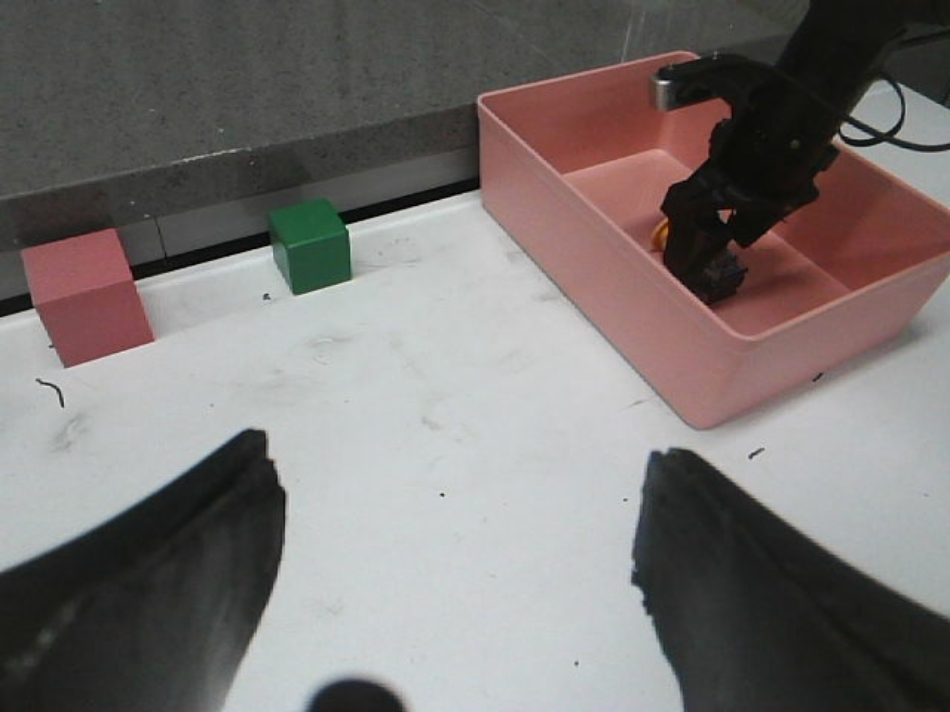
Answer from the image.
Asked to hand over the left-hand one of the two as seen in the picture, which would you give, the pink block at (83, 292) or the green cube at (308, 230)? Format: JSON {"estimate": "the pink block"}
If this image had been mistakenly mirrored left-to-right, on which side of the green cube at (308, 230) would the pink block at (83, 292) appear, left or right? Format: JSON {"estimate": "right"}
